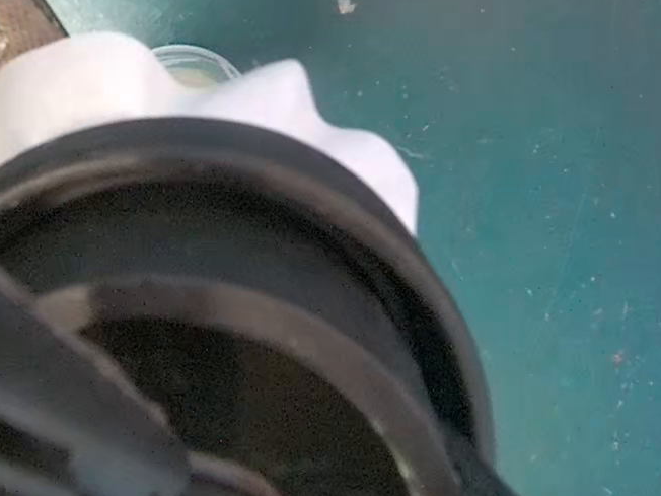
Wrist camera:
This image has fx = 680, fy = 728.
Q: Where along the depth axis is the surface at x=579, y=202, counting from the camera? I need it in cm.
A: 29.2 centimetres
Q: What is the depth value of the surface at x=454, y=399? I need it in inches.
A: 4.3 inches
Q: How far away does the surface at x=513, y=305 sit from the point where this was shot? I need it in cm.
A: 30.1 centimetres
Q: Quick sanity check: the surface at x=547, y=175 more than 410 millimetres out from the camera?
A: no
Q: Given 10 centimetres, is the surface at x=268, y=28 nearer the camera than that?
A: no
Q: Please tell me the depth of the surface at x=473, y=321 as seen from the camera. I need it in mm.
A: 300 millimetres
